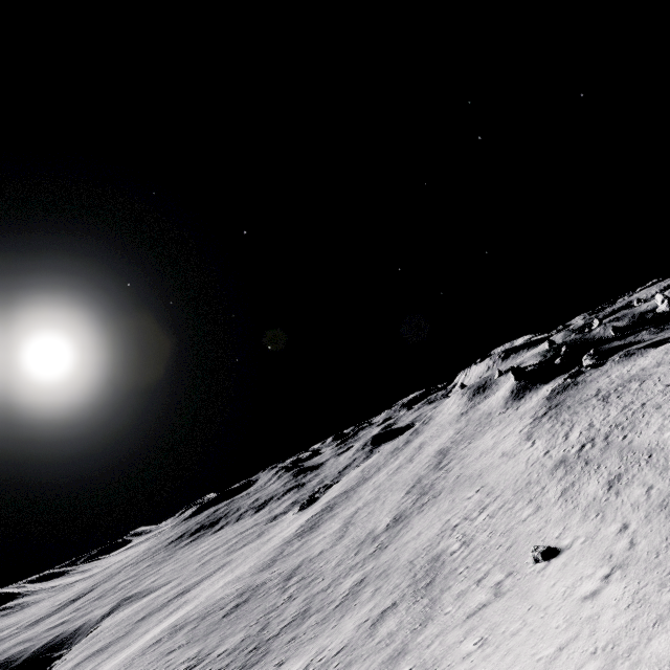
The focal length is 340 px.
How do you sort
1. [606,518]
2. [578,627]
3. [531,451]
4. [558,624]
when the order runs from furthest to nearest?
1. [531,451]
2. [606,518]
3. [558,624]
4. [578,627]

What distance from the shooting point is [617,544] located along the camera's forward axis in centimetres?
1467

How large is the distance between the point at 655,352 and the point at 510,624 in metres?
43.8

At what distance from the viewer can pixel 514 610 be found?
1498 centimetres

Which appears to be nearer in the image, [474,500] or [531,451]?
[474,500]

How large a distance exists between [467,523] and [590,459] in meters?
11.2

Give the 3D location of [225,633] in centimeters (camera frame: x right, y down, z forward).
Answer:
(-1145, 3128, 3506)

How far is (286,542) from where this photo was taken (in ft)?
213

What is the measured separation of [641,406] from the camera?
89.5 ft

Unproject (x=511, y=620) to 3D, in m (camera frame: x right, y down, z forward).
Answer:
(7.63, 12.33, 14.48)

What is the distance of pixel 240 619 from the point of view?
37.2m

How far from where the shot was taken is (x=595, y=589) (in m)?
12.9

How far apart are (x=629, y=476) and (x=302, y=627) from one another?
89.5ft

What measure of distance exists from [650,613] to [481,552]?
14.5 meters

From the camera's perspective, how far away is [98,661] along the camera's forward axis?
5938cm

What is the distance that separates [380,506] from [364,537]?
10.5 metres

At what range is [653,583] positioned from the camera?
11.3 metres

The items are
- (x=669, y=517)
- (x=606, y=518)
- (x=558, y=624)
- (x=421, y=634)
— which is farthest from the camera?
(x=421, y=634)

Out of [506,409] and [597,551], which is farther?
[506,409]

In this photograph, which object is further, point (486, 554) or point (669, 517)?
point (486, 554)

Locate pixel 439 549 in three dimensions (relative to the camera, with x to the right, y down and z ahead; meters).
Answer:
(8.73, 17.93, 28.06)

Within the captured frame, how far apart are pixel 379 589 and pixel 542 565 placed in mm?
15706

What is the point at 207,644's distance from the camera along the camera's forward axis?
1356 inches
